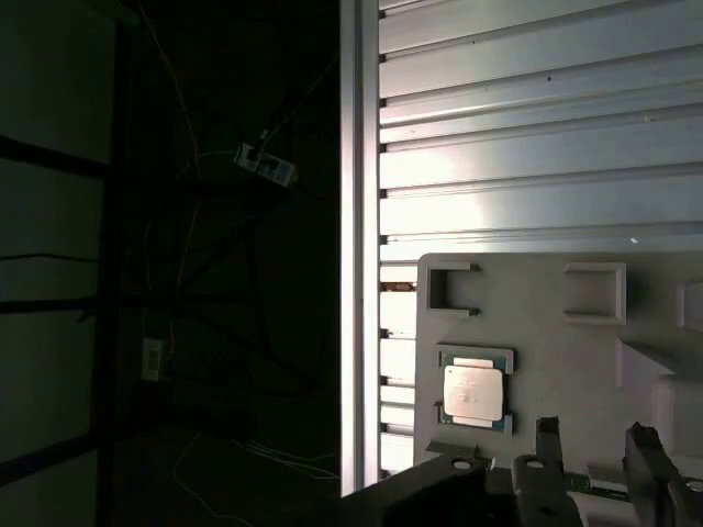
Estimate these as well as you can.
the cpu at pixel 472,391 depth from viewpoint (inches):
12.4
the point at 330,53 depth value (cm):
136.0
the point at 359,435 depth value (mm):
358
